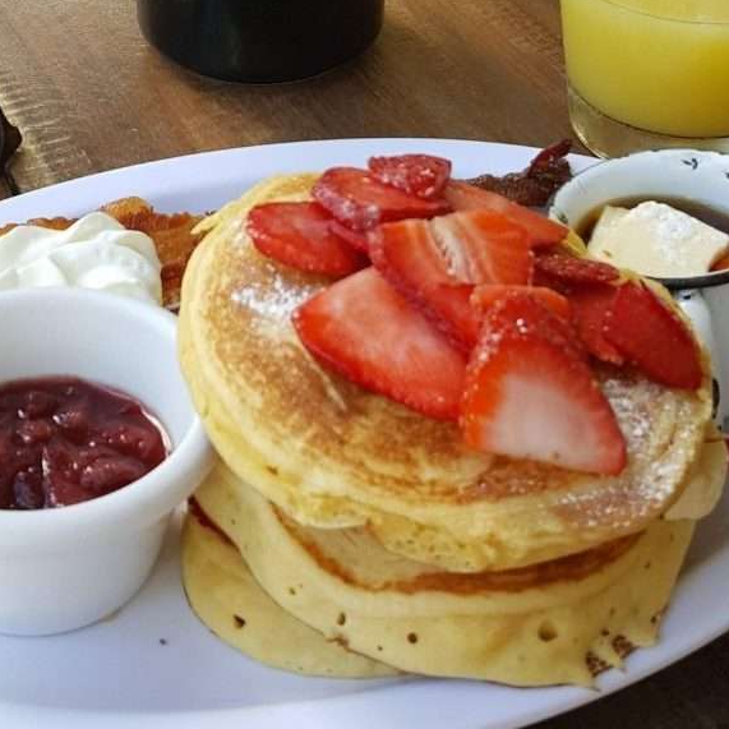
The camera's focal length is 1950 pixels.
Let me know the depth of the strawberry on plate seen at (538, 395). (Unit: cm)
Around 40.7 cm

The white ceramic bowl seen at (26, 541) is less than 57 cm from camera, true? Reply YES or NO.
YES

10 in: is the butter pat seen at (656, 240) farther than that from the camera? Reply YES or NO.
YES

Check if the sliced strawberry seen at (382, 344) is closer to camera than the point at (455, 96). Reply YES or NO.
YES

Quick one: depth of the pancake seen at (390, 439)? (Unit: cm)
Around 41.5 cm

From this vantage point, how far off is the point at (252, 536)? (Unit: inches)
Around 17.2 in

